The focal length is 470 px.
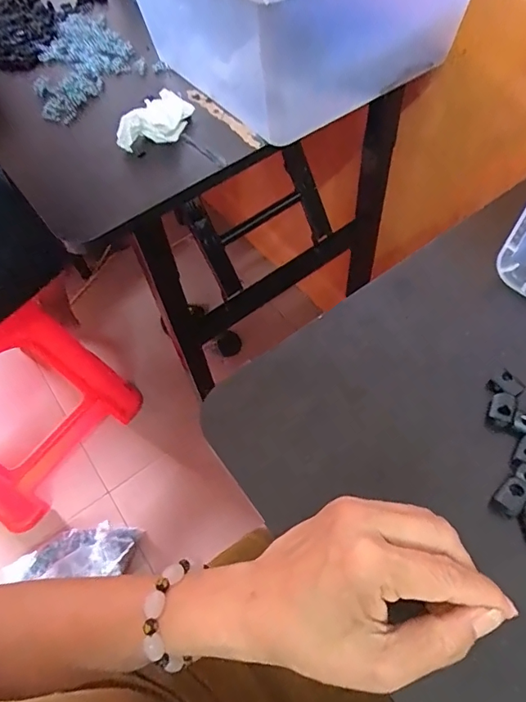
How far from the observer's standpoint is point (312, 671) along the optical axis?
22.1cm

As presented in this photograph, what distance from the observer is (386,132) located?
0.597m

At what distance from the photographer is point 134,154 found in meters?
0.485

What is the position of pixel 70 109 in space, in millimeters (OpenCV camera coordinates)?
(-213, -268, 524)

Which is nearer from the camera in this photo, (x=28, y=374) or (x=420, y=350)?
(x=420, y=350)

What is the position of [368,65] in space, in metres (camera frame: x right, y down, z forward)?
(0.098, -0.266, 0.439)

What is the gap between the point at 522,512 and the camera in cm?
27.1

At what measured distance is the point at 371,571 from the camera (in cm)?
20.5

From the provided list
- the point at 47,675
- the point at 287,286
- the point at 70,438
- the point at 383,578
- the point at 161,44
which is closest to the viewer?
the point at 383,578

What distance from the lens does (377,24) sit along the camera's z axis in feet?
1.333

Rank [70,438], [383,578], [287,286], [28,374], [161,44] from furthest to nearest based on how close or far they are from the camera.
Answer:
[28,374] → [70,438] → [287,286] → [161,44] → [383,578]

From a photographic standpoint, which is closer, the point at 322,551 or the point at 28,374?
the point at 322,551

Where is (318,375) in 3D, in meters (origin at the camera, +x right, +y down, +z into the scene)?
(0.039, 0.017, 0.329)

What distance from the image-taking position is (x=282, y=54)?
0.383 m

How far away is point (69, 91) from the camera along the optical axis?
52.6 centimetres

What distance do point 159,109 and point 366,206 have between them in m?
0.332

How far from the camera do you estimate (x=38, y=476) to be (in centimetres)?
95.2

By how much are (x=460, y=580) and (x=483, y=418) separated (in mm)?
124

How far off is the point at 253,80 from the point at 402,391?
395 mm

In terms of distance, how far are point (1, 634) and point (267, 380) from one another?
0.232 metres

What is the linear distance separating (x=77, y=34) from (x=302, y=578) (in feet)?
2.066

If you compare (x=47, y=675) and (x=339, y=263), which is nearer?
(x=47, y=675)

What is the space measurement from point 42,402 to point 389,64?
1.052 metres
